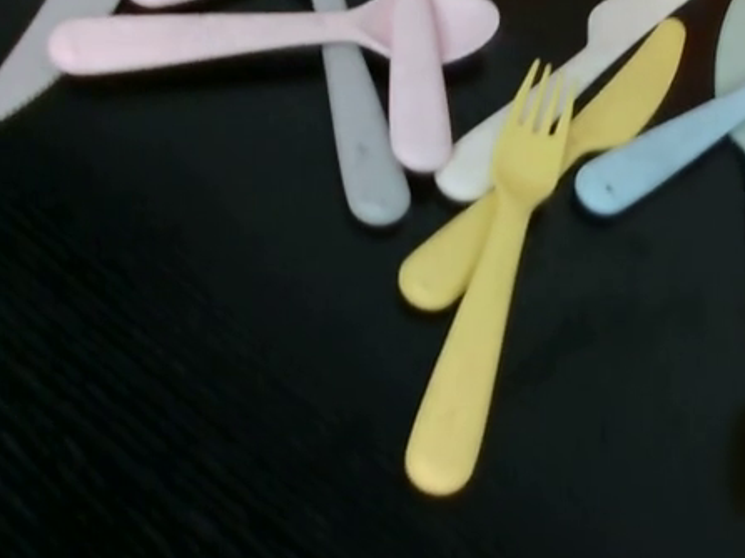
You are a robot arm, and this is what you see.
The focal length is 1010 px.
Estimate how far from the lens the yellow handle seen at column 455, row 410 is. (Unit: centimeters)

Depth: 31.9 centimeters.

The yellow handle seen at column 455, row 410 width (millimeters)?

I'd estimate 19 millimeters.

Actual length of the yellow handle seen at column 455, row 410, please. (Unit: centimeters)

Probably 10.4 centimeters.

